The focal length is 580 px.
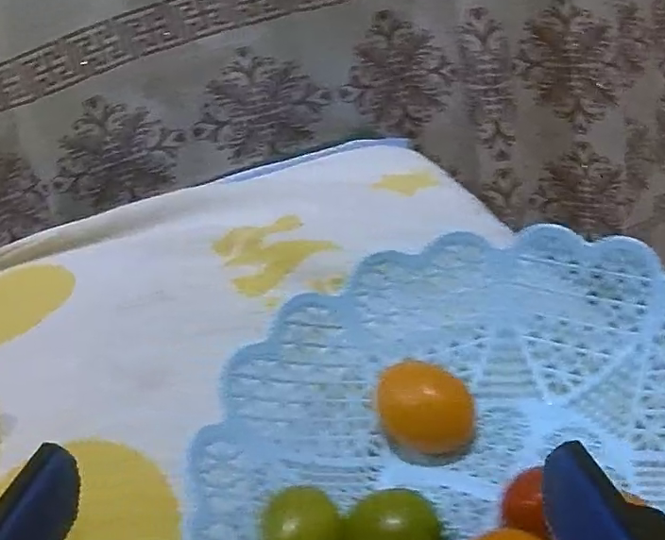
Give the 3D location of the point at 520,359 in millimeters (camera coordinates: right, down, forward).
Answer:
(85, 40, 252)

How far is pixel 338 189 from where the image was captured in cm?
45.1

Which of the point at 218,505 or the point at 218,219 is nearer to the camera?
the point at 218,505

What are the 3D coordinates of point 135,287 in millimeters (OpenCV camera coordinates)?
(-144, 12, 407)

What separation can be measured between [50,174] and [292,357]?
44.8cm

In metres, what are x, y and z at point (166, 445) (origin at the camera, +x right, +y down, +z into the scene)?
(-0.082, 0.087, 0.272)

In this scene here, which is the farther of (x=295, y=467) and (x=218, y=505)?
(x=295, y=467)

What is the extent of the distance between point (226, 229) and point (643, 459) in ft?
1.076

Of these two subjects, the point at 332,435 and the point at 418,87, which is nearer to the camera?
the point at 332,435

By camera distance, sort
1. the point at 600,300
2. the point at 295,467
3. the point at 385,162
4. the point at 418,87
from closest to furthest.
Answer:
the point at 295,467 → the point at 600,300 → the point at 385,162 → the point at 418,87

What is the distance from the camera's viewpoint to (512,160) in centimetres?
55.4

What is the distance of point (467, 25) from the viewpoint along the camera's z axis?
0.490 metres

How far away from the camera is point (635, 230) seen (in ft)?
2.443

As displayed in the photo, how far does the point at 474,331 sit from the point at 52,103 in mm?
475

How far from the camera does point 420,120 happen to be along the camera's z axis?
0.633m

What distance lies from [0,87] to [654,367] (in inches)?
23.48

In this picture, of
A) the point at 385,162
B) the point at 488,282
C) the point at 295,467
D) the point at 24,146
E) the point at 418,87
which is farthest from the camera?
the point at 418,87

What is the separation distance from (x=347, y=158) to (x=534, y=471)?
14.50 inches

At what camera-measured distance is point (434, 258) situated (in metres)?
0.264

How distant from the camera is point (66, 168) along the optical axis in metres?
0.558

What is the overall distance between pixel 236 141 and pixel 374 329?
15.89 inches

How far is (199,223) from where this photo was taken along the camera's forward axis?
17.95 inches

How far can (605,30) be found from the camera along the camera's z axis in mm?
507
